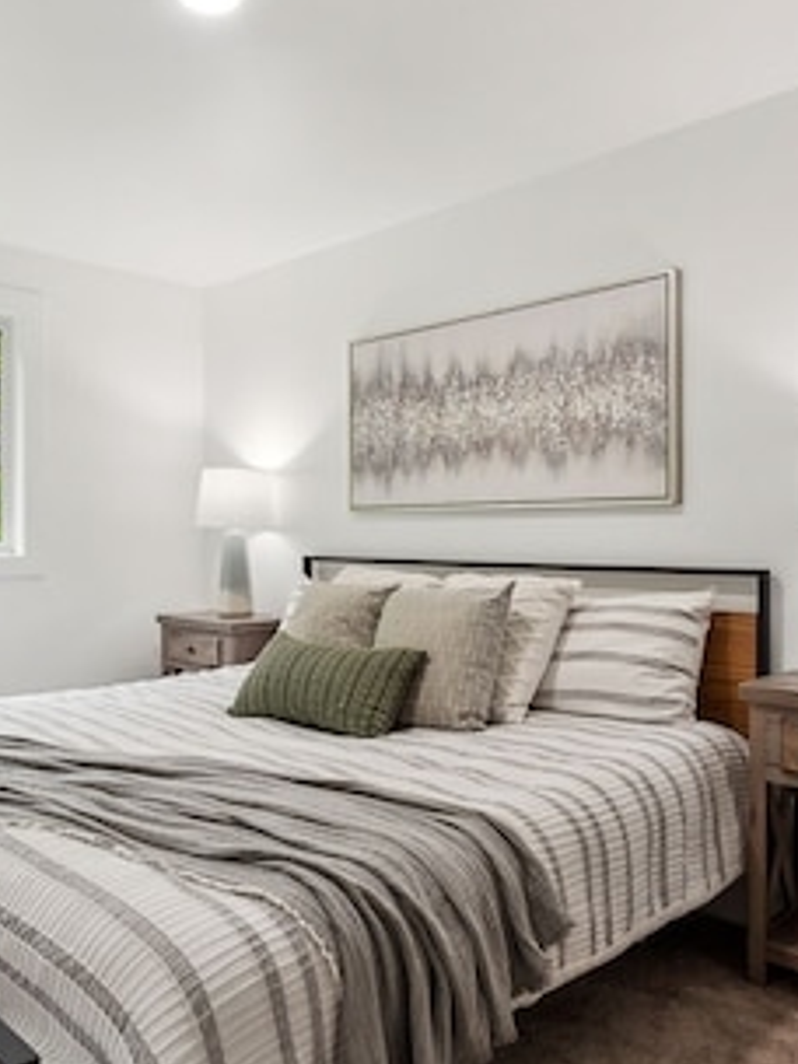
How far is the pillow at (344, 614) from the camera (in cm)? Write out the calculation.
Opposite edges: (281, 620), (378, 631)
True size ≈ 30.2 cm
Size in pixels = √((378 − 281)² + (631 − 620)²) = 98 px
Focal length ≈ 980 px
Depth = focal length × true size / size in pixels = 980 × 30.2 / 98 = 302.0 cm
